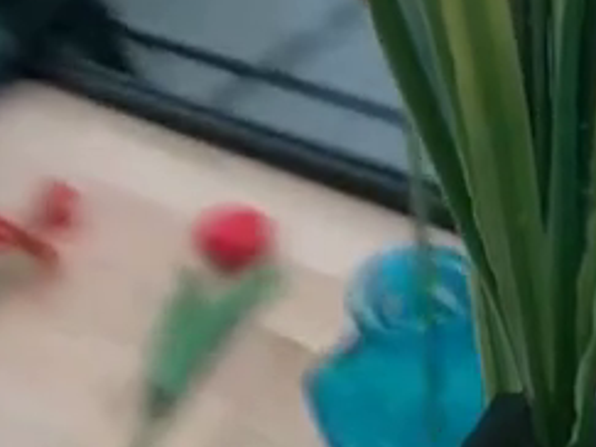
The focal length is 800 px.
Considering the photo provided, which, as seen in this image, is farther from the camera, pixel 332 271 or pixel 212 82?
pixel 212 82

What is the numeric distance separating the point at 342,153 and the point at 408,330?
0.27 meters

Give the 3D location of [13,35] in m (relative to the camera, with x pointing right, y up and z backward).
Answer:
(-0.216, 0.146, -0.703)

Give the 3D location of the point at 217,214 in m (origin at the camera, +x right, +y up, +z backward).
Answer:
(-0.044, 0.004, -0.484)

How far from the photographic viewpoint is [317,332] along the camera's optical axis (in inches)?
16.87

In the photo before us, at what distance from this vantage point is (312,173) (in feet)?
1.75

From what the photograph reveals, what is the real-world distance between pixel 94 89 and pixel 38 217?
0.15 meters

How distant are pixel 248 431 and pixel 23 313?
16.5 cm

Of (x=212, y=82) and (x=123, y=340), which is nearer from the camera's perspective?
(x=123, y=340)

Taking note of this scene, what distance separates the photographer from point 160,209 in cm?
53.6

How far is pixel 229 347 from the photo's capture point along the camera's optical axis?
16.94 inches

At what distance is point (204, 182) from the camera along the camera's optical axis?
1.815ft

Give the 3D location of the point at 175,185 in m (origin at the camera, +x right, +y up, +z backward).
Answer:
(-0.076, 0.024, -0.556)

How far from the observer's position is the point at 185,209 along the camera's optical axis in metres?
0.53

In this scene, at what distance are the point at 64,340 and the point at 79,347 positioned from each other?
0.039 ft

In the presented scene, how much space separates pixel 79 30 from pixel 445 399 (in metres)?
0.55

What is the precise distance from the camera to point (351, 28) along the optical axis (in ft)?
8.46

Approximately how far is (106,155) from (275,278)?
19.1 cm

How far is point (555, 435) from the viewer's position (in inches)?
3.31

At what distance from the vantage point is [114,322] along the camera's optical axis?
462 mm
